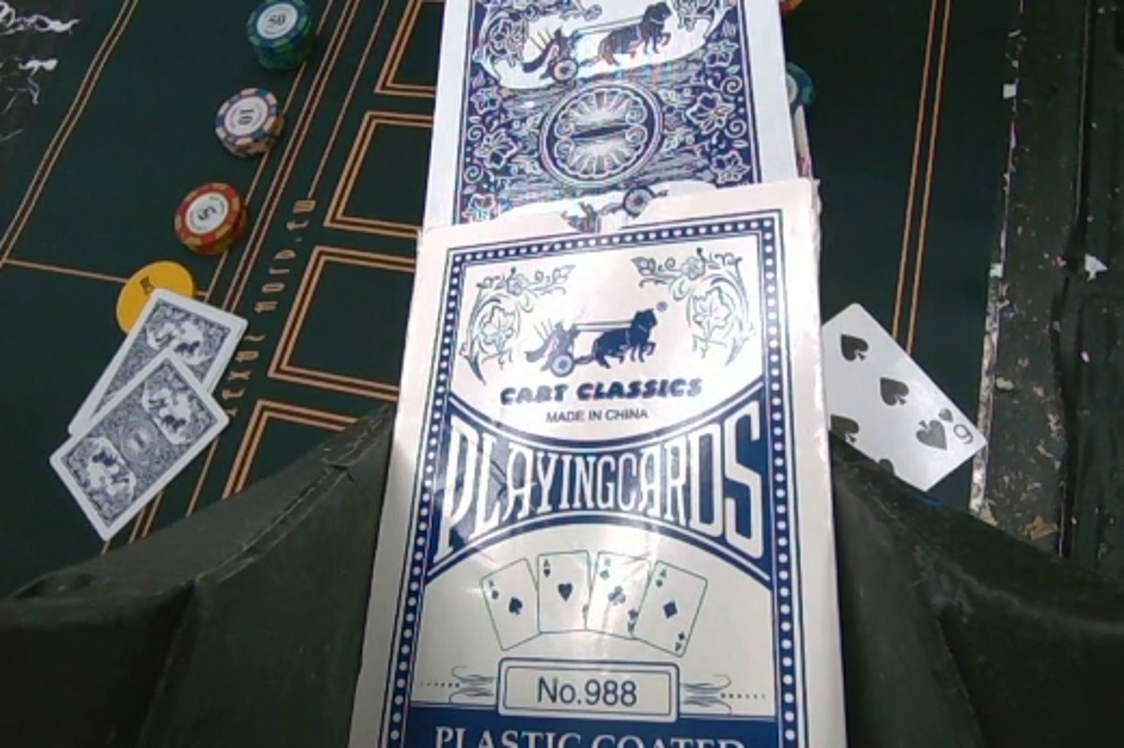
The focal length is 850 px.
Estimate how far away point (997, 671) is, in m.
0.060
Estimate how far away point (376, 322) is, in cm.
45.3
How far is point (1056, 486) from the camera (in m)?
0.371
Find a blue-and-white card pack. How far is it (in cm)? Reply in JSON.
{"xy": [600, 649], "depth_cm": 10.7}
